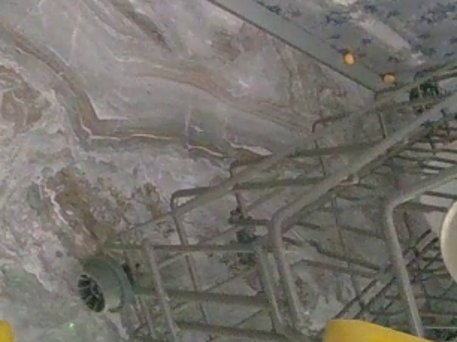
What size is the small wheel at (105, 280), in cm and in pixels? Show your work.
Real size ~ 2.9 cm
Edge pixels: (105, 257), (105, 309)
Size in pixels = 309 - 257 = 52 px
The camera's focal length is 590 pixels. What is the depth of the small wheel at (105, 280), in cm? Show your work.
Distance from the camera = focal length * real size / size in pixels = 590 * 2.9 / 52 = 32.9 cm
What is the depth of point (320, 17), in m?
0.56
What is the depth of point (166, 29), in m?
0.44
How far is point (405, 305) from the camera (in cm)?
20.3
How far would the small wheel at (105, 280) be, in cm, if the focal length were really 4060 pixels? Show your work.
Distance from the camera = focal length * real size / size in pixels = 4060 * 2.9 / 52 = 226.4 cm
